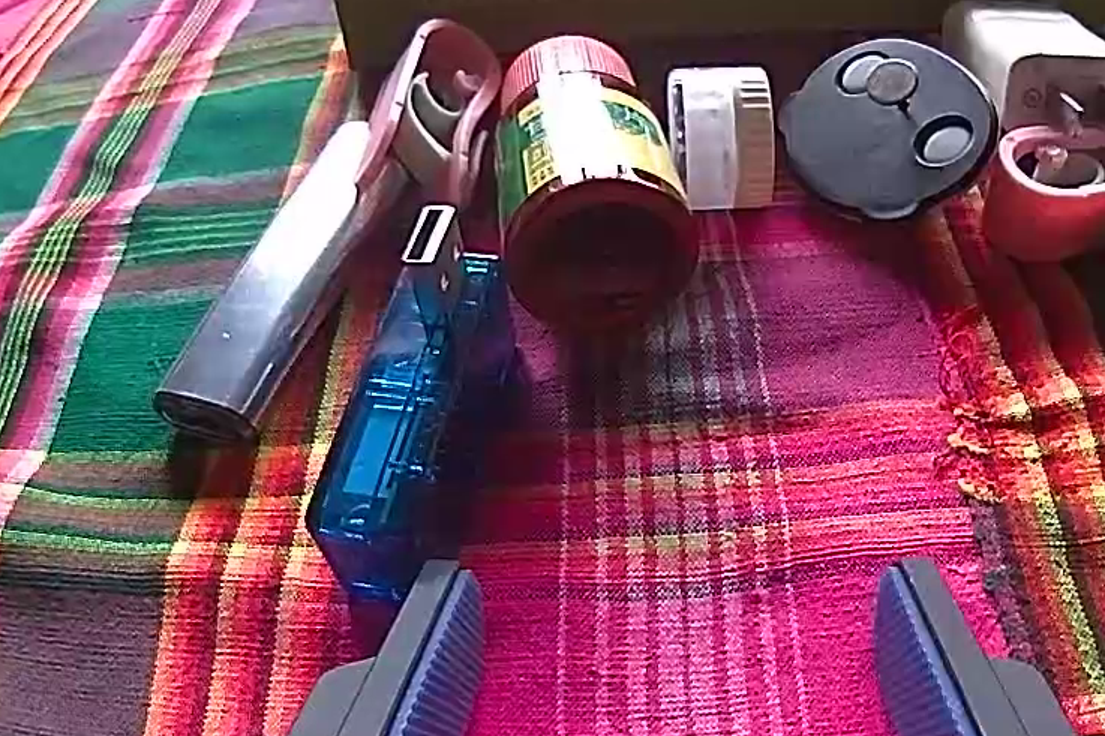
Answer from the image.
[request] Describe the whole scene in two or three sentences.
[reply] Several household items sit in a rough row on brightly coloured striped and checked cloth, including a translucent blue object, a labelled jar with a red lid, a white round object and a dark grey lid-like disc. A long silver object with a pinkish end lies on the left, and a white item and a red item are at the right edge. Two gripper fingers with blue ridged pads reach in from the bottom.
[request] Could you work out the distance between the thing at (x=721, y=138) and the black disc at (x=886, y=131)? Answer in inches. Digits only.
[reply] 1.4
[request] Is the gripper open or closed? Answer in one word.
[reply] Open
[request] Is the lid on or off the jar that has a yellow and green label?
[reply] The lid is on the jar.
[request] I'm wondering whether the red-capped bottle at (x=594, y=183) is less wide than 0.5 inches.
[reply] no
